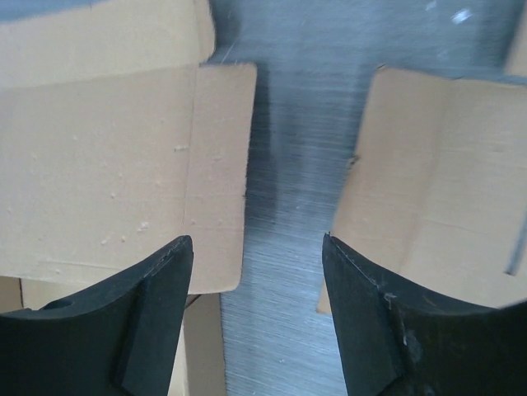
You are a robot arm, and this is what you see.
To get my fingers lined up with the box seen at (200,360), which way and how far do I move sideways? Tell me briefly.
4.7 centimeters to the left, roughly.
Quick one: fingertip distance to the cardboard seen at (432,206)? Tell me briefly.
approx 14.7 centimeters
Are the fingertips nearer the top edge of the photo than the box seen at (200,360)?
Yes.
